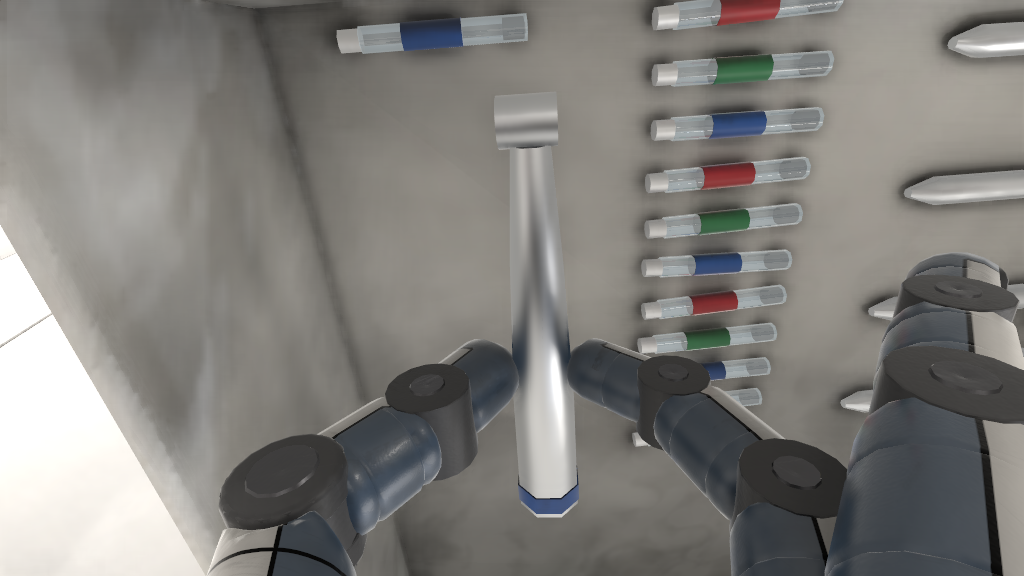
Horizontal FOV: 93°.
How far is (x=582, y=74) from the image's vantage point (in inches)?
6.96

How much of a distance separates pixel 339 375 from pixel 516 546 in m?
0.164

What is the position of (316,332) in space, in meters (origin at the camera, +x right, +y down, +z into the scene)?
(-0.076, 0.017, 0.188)

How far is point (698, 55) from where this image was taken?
17.6cm

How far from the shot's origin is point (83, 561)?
21.4cm

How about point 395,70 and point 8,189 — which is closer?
point 8,189

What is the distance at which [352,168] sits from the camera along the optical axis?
7.34 inches

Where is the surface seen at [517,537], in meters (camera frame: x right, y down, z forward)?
(0.003, 0.149, 0.289)

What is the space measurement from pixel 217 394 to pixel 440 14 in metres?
0.137

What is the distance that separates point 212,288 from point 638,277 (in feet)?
0.530

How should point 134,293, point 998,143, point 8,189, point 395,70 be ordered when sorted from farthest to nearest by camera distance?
point 998,143, point 395,70, point 134,293, point 8,189

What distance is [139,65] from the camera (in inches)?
4.11

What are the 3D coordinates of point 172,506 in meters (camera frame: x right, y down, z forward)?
(-0.075, 0.048, 0.107)

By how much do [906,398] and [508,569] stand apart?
0.293 meters

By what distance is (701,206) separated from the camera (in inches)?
7.98

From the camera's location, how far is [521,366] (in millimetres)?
127

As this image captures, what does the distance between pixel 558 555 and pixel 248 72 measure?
0.975 feet

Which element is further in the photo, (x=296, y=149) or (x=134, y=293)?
(x=296, y=149)

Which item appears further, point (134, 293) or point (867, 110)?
point (867, 110)

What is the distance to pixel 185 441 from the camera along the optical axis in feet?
0.352

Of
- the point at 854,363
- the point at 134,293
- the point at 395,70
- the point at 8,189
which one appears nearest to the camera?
the point at 8,189

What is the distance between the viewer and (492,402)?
4.67 inches

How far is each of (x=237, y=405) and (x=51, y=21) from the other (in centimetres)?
9.0
